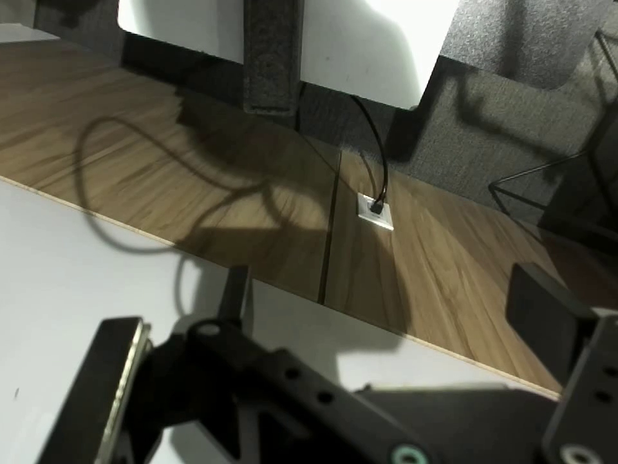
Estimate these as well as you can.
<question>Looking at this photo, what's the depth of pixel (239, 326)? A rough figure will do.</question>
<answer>Approximately 123 millimetres.</answer>
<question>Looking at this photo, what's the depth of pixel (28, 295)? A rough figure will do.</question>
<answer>Approximately 486 millimetres.</answer>
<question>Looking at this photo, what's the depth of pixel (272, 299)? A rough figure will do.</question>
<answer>Approximately 640 millimetres.</answer>
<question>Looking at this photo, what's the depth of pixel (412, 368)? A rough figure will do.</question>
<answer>Approximately 622 millimetres.</answer>
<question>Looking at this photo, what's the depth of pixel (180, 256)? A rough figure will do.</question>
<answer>Approximately 643 millimetres.</answer>
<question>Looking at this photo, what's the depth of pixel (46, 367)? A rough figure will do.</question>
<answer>Approximately 419 millimetres.</answer>
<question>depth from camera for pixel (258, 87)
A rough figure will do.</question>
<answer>The camera is 429 millimetres from pixel (258, 87).</answer>
